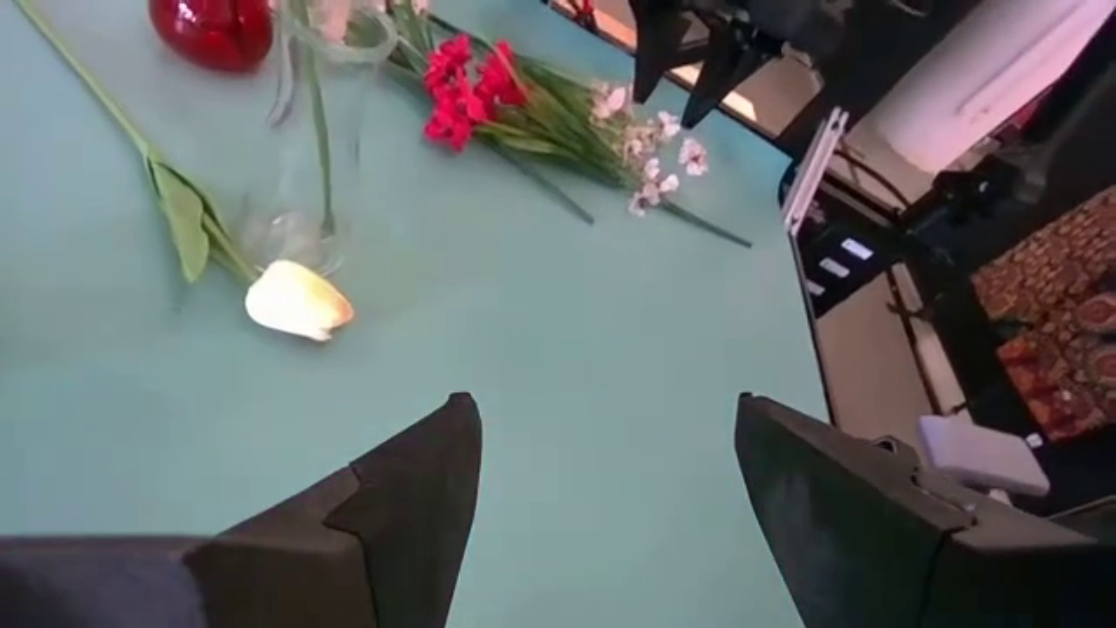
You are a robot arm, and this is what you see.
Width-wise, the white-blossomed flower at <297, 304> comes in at 43 millimeters.
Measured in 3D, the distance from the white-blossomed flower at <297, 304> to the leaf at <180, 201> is 86 millimeters.
